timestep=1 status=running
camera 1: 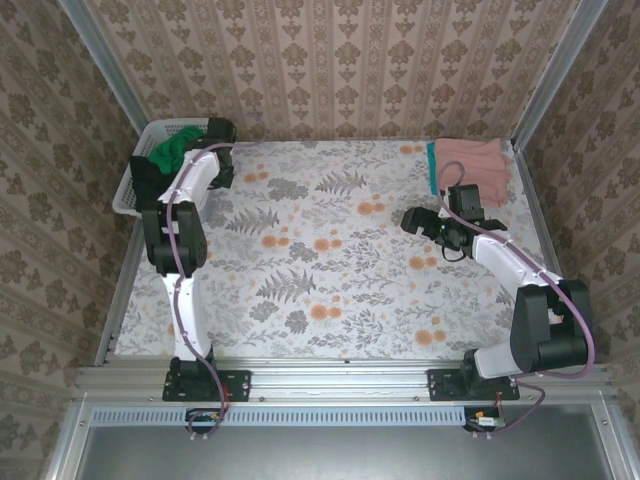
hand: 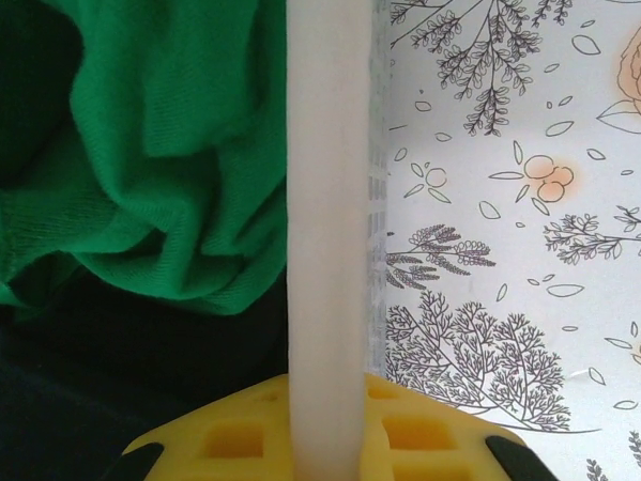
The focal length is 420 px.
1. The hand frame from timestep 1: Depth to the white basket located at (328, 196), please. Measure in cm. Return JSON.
{"value_cm": 5.8}
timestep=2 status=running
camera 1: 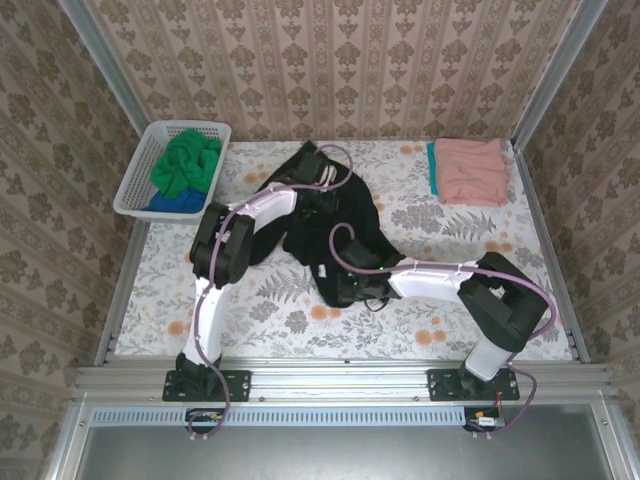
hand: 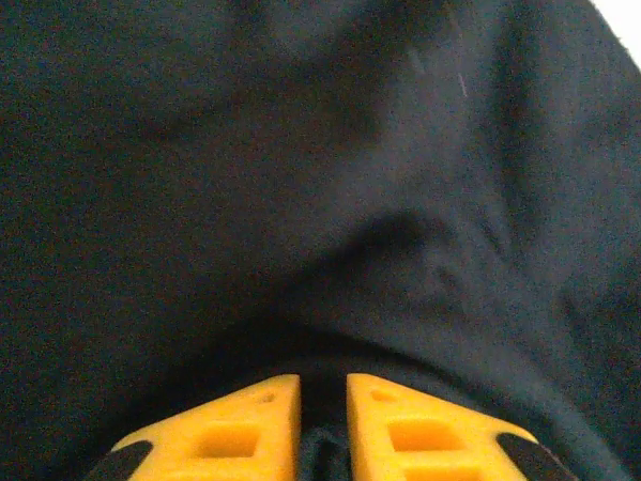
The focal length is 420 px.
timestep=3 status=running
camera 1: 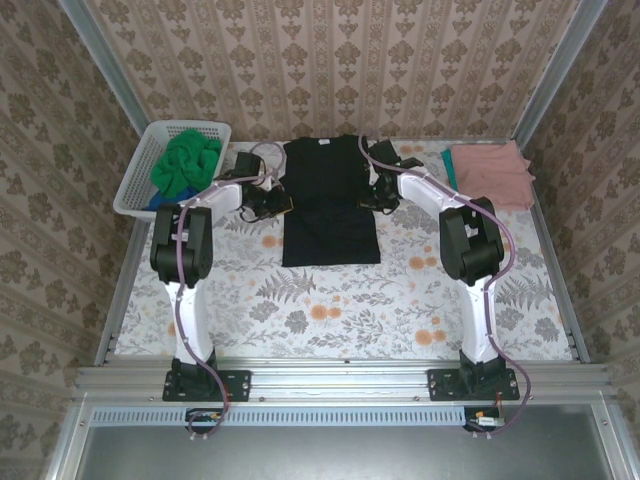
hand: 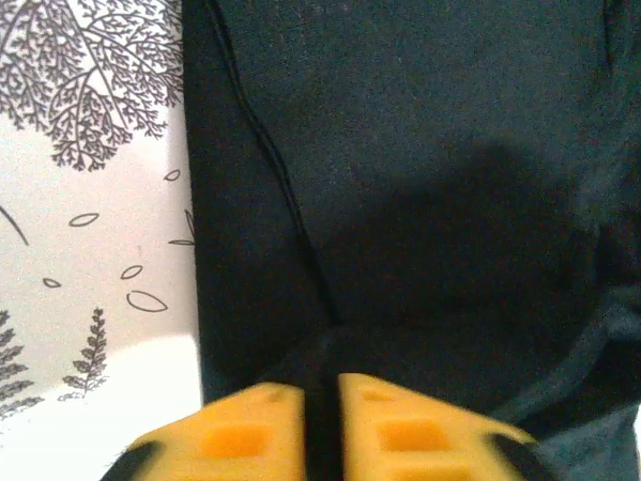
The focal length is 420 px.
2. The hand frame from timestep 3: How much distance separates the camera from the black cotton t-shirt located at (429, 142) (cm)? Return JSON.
{"value_cm": 14.2}
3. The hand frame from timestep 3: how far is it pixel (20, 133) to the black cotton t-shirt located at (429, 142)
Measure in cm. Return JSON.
{"value_cm": 11.5}
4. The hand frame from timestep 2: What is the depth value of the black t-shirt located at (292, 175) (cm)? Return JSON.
{"value_cm": 10.8}
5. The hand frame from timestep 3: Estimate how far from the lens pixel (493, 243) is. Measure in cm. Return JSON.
{"value_cm": 16.5}
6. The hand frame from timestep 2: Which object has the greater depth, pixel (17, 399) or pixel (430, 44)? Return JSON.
{"value": "pixel (430, 44)"}
